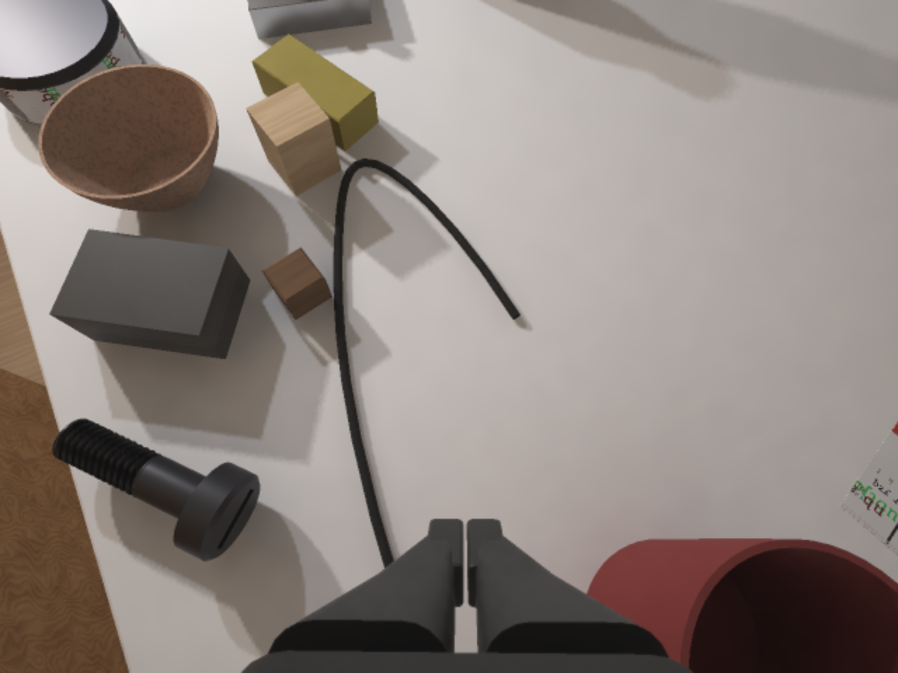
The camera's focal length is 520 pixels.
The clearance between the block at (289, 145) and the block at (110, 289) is 0.058 m.
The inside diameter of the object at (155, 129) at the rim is 0.082 m.
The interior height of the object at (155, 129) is 0.038 m.
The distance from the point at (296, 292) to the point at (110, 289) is 0.083 m.
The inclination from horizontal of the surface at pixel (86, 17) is 0°.
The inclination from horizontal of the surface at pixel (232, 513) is 89°.
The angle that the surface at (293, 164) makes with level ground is 89°.
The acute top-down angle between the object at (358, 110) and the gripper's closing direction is 39°.
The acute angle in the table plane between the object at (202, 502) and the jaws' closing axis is 23°.
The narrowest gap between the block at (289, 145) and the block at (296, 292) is 0.048 m.
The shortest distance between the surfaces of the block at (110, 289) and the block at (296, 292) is 0.014 m.
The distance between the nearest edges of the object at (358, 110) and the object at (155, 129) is 0.043 m.
